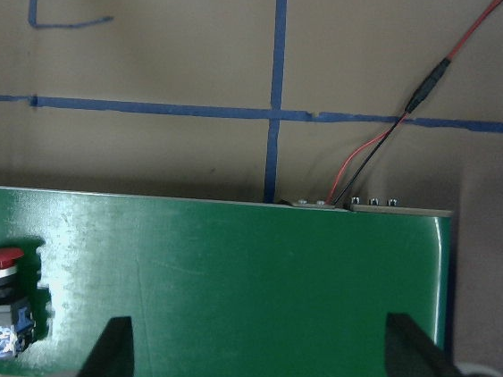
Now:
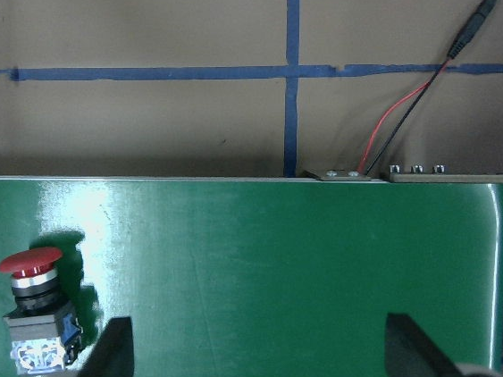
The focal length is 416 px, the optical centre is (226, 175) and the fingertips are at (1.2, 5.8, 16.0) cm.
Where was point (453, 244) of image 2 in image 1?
[403, 265]
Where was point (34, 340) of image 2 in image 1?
out of view
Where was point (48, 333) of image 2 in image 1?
[3, 321]
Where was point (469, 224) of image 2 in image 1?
[416, 249]
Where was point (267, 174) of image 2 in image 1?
[247, 200]
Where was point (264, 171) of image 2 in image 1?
[245, 197]
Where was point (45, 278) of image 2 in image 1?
[6, 272]
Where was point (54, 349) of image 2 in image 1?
[8, 336]
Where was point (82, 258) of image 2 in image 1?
[41, 261]
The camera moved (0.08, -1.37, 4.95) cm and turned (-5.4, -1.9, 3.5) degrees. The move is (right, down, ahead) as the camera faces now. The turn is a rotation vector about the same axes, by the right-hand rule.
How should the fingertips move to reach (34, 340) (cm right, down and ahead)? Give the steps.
Same point in image 1: out of view, so can't triangulate
Depth by eye ≈ 27.8 cm
Right of the camera = (x − centre x) × depth ÷ focal length = (34 − 226) × 27.8 ÷ 416 = -12.8 cm
Down from the camera = (y − centre y) × depth ÷ focal length = (340 − 175) × 27.8 ÷ 416 = 11.0 cm
From the fingertips = (right, down, depth) − fingertips = (-12.8, 11.0, 27.8) − (1.2, 5.8, 16.0) = (-14.0, 5.2, 11.8) cm
Is that point where the fingertips would close? no
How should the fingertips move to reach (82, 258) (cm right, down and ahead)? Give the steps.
Same point in image 1: (41, 261)
Lens distortion: small
Corrected for the turn = (41, 261) rotated by (5.4, 1.9, -3.5) degrees = (64, 230)
Disparity in y = 230 − 258 = -28 px
Pixels from centre = 230 − 175 = 55 px
Depth = (focal length × move down − pixels from centre × move ahead) ÷ disparity = (416 × (-1.37) − 55 × 4.95) ÷ (-28) = (-569.92 − 272.25) ÷ (-28) = -842.17 ÷ (-28) = 30.1 cm
Right of the camera = (x − centre x) × depth ÷ focal length = (82 − 226) × 30.1 ÷ 416 = -10.4 cm
Down from the camera = (y − centre y) × depth ÷ focal length = (258 − 175) × 30.1 ÷ 416 = 6.0 cm
From the fingertips = (right, down, depth) − fingertips = (-10.4, 6.0, 30.1) − (1.2, 5.8, 16.0) = (-11.6, 0.2, 14.1) cm
Is that point where the fingertips would close? no
